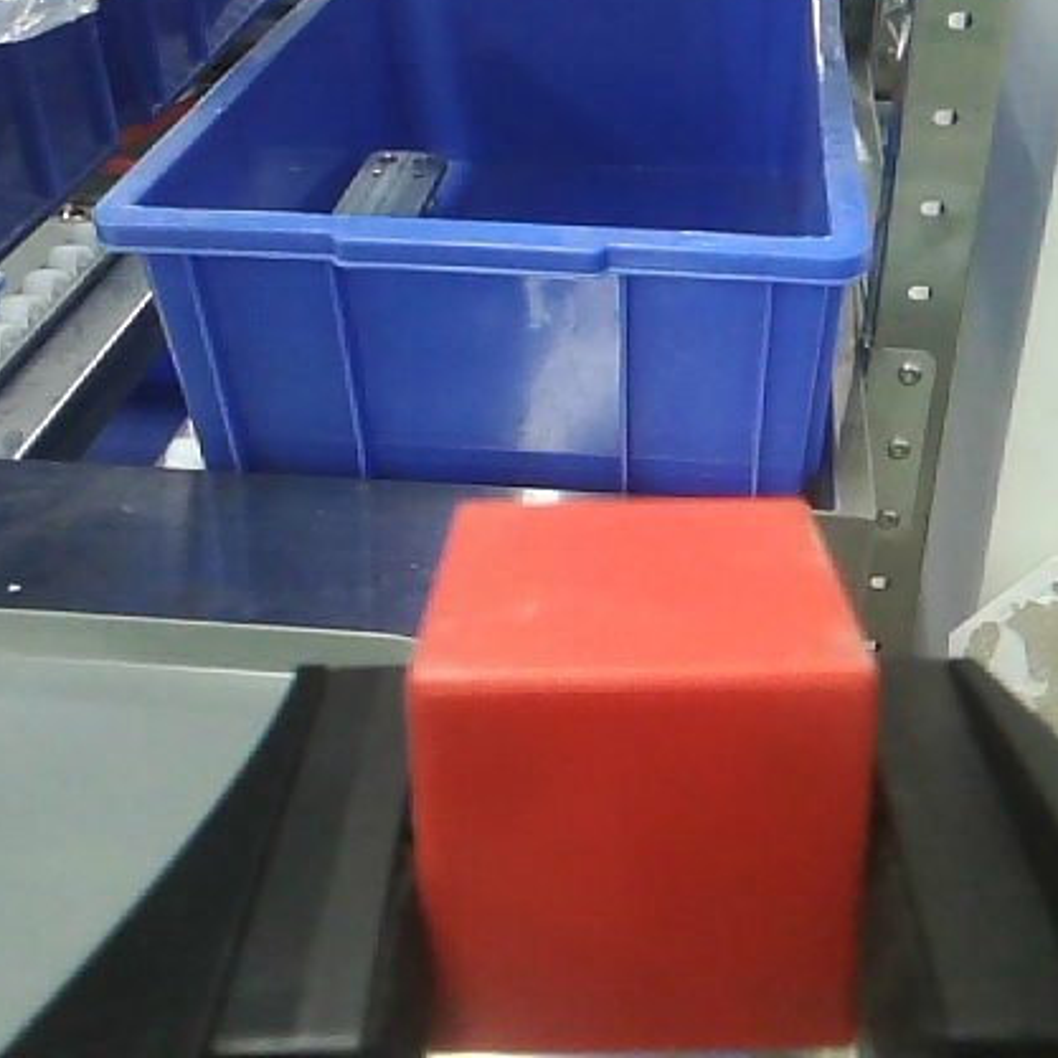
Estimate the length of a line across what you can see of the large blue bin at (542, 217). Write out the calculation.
Real size ≈ 34.5 cm
Opposite edges: (102, 204), (866, 227)
Size in the image = √((866 - 102)² + (227 - 204)²) = 764 px
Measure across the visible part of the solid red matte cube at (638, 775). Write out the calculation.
Real size ≈ 3.2 cm
Opposite edges: (414, 775), (871, 775)
Size in the image = 871 - 414 = 457 px
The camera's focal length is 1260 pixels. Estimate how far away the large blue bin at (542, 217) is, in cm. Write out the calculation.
Distance from the camera = focal length · real size / size in the image = 1260 · 34.5 / 764 = 56.9 cm
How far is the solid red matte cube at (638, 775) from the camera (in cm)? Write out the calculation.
Distance from the camera = focal length · real size / size in the image = 1260 · 3.2 / 457 = 8.8 cm
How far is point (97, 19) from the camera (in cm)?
97.7
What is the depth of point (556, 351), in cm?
59.1
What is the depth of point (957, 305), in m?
0.706
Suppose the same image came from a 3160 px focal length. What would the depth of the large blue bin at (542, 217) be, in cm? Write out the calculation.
Distance from the camera = focal length · real size / size in the image = 3160 · 34.5 / 764 = 142.7 cm
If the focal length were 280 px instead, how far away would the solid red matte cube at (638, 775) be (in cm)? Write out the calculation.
Distance from the camera = focal length · real size / size in the image = 280 · 3.2 / 457 = 2.0 cm
